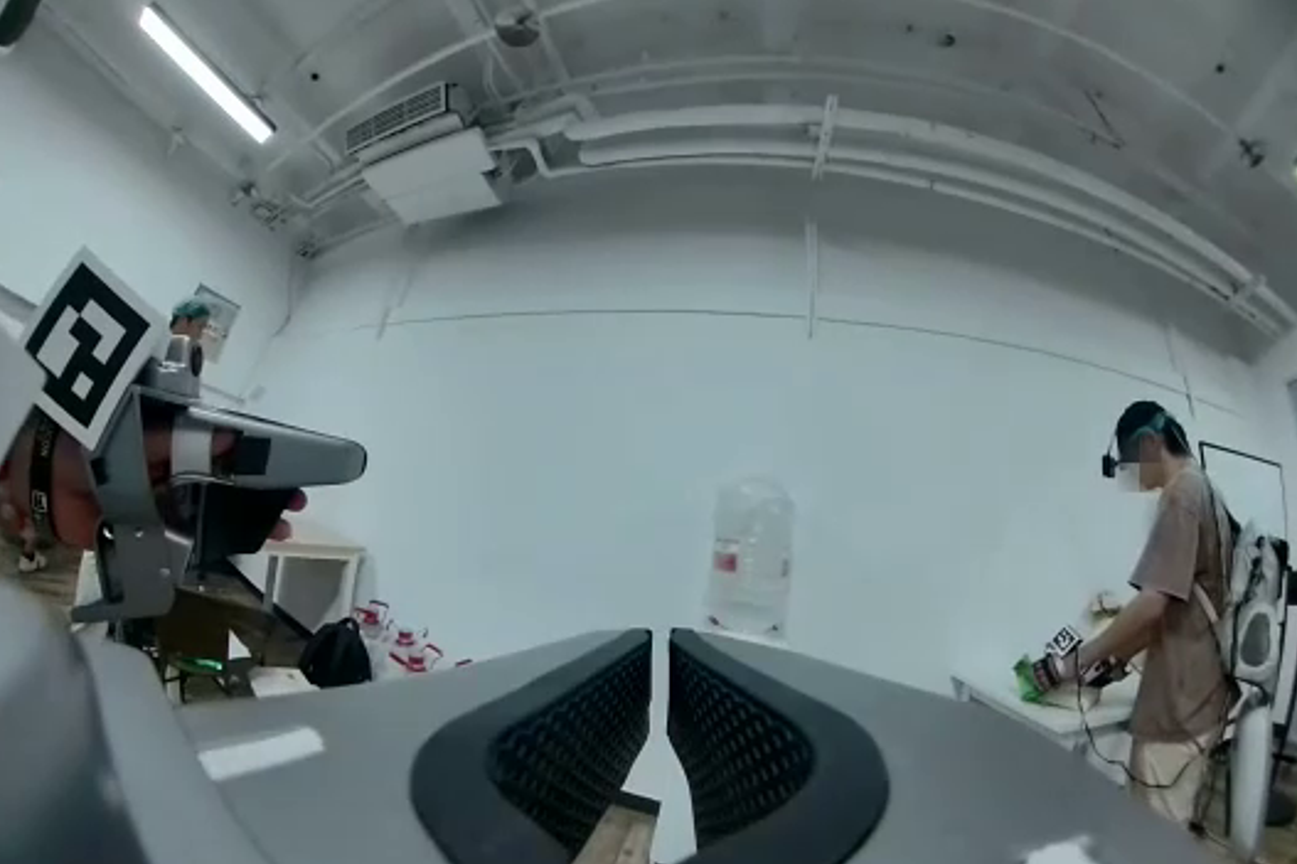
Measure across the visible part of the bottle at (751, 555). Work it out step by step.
Physical size ~ 24.5 cm
Opposite edges: (712, 551), (790, 560)
Size in pixels = sqrt((790 - 712)**2 + (560 - 551)**2) = 79 px
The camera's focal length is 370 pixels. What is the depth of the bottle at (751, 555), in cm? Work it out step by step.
Distance from the camera = focal length * physical size / size in pixels = 370 * 24.5 / 79 = 114.7 cm
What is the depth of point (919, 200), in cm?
155.4
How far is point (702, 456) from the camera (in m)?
1.429
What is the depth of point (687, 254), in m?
1.715
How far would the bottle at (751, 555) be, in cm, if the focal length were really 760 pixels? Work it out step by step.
Distance from the camera = focal length * physical size / size in pixels = 760 * 24.5 / 79 = 235.7 cm
